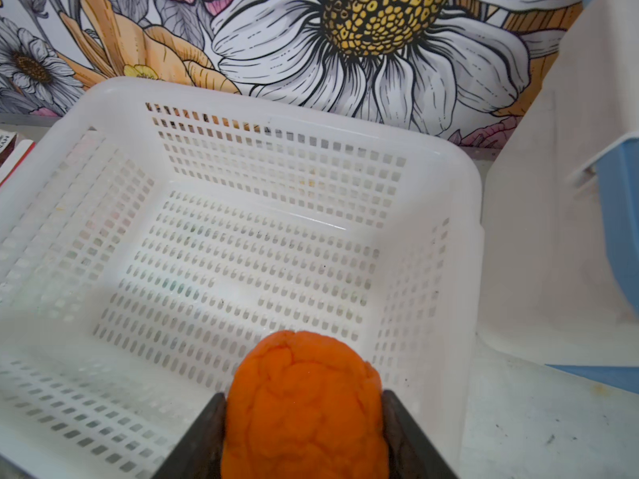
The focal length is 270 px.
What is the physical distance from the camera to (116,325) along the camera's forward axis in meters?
0.264

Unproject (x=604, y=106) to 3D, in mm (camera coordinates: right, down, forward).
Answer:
(135, -59, 140)

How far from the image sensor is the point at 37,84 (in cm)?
38.0

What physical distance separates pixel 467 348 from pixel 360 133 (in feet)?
0.530

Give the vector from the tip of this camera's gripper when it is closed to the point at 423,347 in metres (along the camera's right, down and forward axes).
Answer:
(0.072, 0.012, 0.084)

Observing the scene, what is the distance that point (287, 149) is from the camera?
0.825 feet

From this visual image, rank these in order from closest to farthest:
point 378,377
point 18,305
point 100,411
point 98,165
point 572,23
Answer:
1. point 378,377
2. point 100,411
3. point 18,305
4. point 572,23
5. point 98,165

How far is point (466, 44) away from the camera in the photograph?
0.875ft

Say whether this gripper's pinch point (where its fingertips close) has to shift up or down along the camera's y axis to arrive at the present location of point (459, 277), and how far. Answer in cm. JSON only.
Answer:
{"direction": "up", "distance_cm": 3.1}

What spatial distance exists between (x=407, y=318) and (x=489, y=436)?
0.118 meters

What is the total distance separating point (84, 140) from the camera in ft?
0.828

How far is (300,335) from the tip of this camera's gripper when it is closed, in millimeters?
22

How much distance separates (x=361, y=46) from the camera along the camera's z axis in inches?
10.99

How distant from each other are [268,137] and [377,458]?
23.5cm

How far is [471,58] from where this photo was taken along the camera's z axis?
0.904 feet

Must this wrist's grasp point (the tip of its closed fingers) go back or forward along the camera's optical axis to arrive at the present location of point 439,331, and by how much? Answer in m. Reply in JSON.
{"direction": "forward", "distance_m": 0.074}

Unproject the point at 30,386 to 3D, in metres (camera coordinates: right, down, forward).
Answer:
(-0.210, 0.099, 0.176)

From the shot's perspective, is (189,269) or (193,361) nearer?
(193,361)

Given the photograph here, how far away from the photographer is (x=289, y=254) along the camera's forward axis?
290 mm

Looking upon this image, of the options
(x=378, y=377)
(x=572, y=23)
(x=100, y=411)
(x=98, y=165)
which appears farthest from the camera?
(x=98, y=165)

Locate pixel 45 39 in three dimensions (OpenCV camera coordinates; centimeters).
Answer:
(-34.1, -23.2, 31.9)

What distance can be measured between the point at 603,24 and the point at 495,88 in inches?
5.57

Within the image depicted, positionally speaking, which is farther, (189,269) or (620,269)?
(189,269)

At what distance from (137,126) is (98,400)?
0.248m

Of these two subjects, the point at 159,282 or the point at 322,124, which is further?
the point at 159,282

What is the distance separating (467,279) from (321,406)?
0.134 m

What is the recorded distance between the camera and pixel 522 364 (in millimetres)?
246
